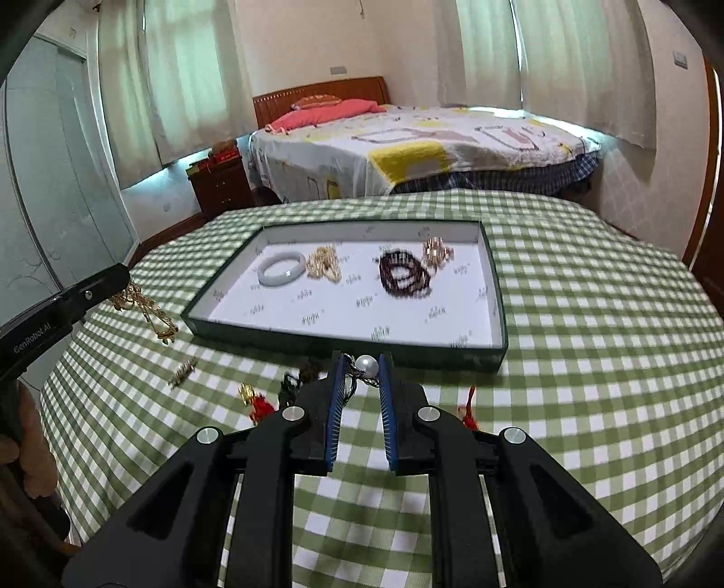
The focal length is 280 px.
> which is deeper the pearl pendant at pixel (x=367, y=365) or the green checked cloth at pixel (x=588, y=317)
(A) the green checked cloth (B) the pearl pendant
(A) the green checked cloth
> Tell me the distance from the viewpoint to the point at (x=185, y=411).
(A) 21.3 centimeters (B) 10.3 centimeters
(A) 21.3 centimeters
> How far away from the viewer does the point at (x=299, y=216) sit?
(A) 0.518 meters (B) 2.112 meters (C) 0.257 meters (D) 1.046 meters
(A) 0.518 meters
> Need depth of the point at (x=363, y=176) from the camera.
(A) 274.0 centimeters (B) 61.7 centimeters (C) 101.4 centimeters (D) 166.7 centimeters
(B) 61.7 centimeters
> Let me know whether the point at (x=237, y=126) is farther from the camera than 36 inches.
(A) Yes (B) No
(A) Yes
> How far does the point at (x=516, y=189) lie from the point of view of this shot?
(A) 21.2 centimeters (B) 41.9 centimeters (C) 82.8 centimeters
(C) 82.8 centimeters
